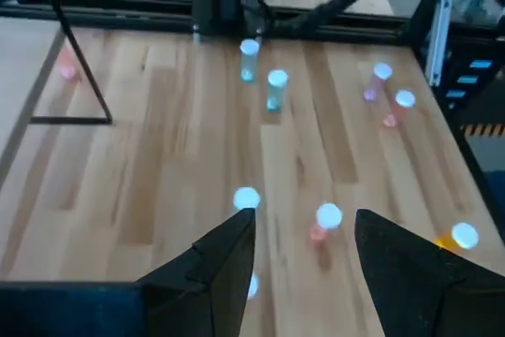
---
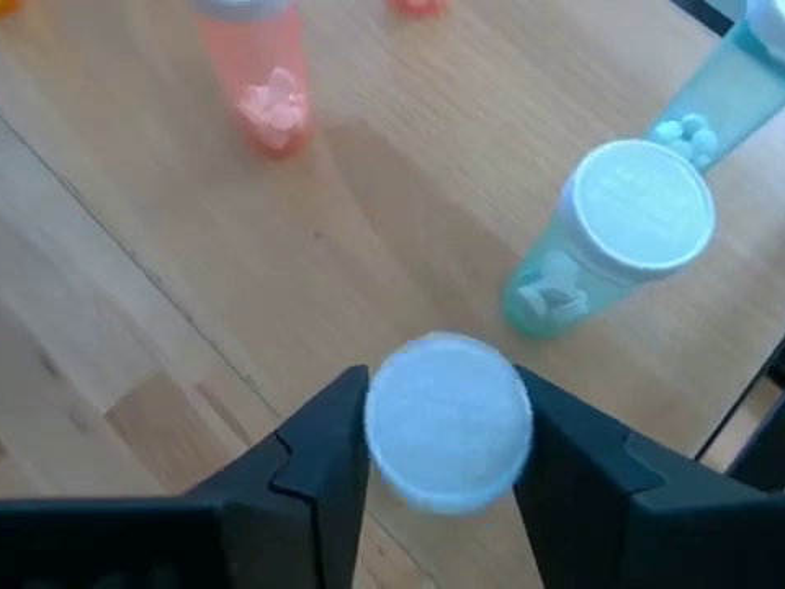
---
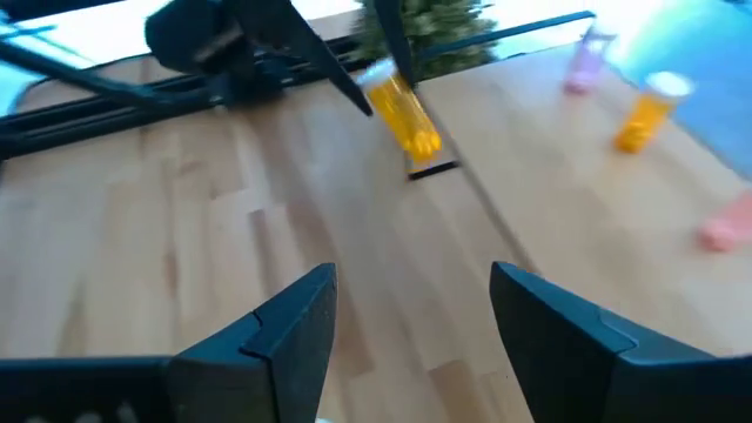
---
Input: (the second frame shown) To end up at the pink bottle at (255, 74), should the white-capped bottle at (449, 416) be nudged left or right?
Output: left
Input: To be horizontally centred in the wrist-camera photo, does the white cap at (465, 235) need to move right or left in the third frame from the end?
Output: left
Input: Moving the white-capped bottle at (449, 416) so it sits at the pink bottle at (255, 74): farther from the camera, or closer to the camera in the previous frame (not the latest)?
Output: farther
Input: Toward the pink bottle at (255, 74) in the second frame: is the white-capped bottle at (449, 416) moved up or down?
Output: up
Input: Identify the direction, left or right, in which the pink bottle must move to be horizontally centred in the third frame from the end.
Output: left
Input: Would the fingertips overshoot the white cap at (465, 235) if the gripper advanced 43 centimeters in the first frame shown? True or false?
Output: true
